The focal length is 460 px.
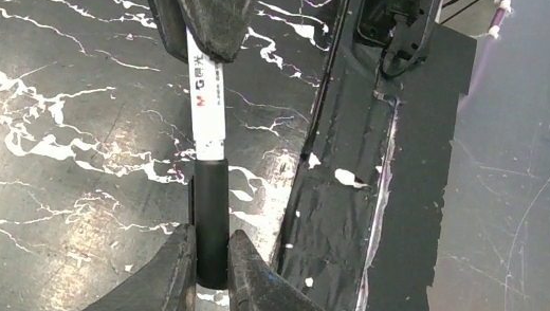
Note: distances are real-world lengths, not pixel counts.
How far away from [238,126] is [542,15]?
0.343 meters

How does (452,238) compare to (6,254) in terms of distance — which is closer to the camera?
(6,254)

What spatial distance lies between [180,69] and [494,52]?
300mm

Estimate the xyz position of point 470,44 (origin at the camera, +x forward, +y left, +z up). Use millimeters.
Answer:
(459, -181, 103)

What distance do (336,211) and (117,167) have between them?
173mm

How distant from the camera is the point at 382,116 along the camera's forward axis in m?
0.408

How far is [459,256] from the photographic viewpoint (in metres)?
0.380

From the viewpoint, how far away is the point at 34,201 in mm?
305

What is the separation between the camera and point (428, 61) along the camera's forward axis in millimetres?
439

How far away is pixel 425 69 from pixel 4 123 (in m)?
0.358

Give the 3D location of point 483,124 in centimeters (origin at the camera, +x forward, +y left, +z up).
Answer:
(43.2, -18.3, 2.7)

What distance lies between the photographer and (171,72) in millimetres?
368

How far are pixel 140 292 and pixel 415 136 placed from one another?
356 millimetres

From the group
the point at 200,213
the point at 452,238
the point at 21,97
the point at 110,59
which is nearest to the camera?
the point at 200,213

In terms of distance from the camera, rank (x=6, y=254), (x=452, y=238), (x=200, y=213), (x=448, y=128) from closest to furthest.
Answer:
(x=200, y=213)
(x=6, y=254)
(x=452, y=238)
(x=448, y=128)

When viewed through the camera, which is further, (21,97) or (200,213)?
(21,97)

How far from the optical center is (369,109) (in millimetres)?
408

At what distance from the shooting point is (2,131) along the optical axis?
0.315 metres

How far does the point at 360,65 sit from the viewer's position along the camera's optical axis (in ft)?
1.387

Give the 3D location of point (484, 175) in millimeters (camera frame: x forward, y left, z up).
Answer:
(413, -177, -17)

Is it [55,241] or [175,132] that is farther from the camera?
[175,132]

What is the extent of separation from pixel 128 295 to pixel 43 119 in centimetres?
29.1

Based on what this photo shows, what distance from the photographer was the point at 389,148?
39.7 centimetres
